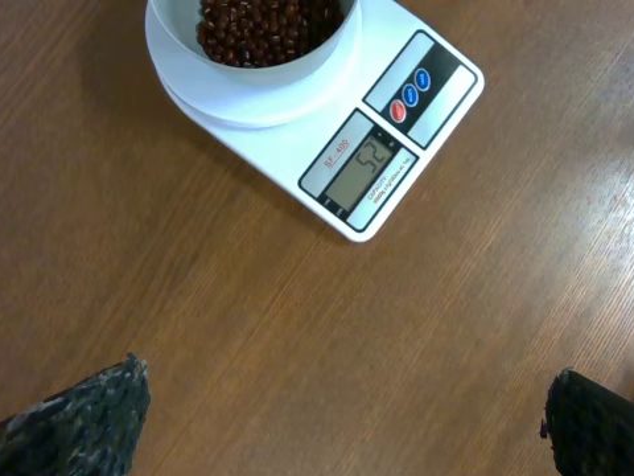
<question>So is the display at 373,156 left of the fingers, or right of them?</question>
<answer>right</answer>
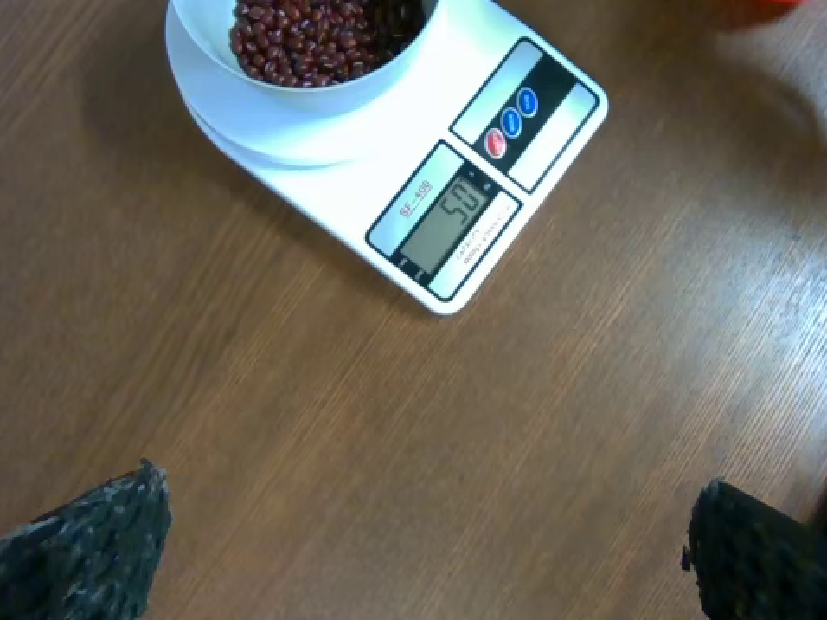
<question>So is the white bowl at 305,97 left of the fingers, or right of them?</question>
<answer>left</answer>
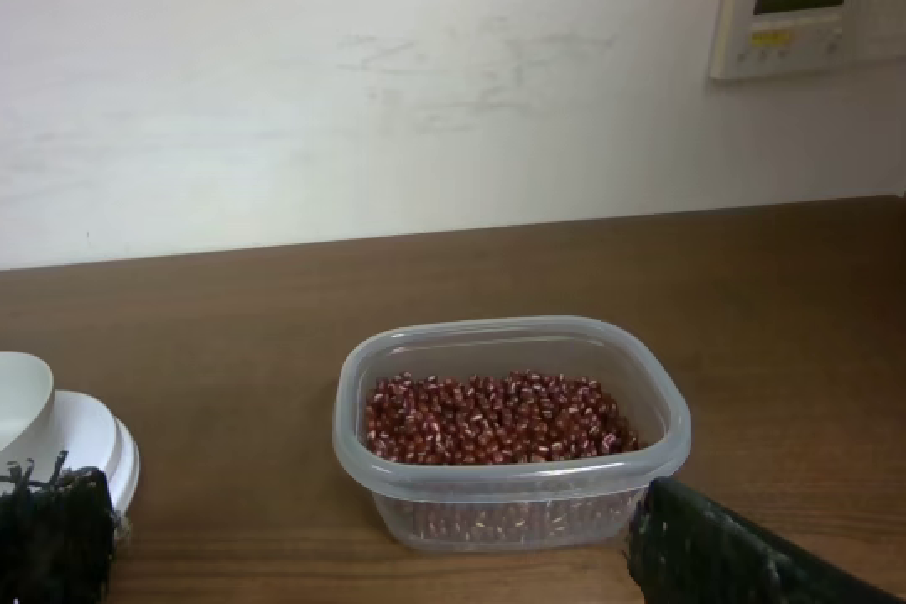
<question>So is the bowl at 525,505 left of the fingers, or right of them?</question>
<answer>right</answer>
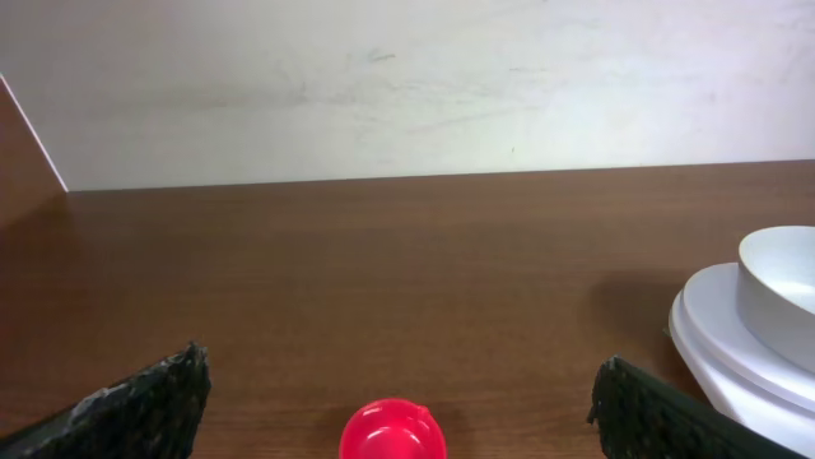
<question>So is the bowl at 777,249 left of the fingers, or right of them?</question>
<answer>right</answer>
